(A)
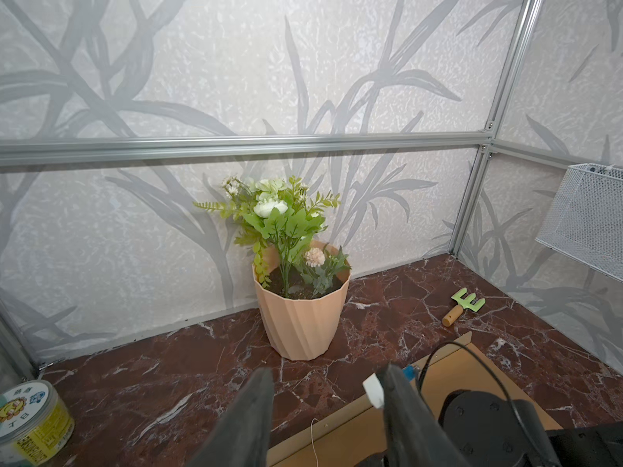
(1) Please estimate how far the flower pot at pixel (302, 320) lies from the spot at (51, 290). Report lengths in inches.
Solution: 19.2 inches
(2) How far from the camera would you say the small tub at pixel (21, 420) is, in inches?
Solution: 15.3 inches
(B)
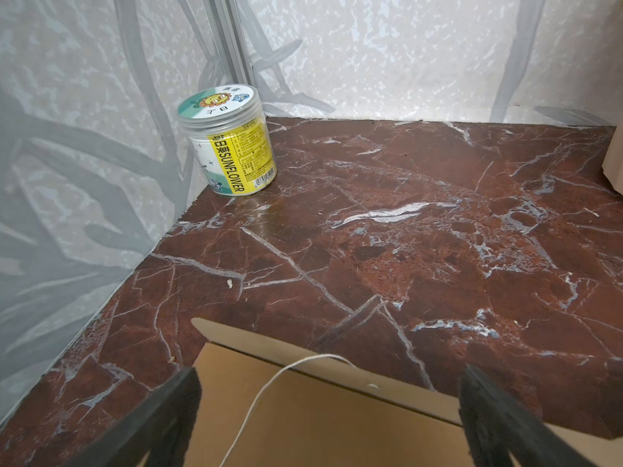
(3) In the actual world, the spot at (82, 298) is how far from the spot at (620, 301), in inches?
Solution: 17.8 inches
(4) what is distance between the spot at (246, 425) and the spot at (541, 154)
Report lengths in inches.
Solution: 14.7 inches
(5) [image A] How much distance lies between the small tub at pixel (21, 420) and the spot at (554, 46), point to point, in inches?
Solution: 49.3 inches
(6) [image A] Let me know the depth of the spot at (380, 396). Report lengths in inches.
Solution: 12.0 inches
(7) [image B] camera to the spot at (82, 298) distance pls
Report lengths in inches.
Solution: 10.8 inches
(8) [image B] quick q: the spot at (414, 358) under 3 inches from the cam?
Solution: no
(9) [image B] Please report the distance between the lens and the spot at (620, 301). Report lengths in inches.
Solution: 6.6 inches
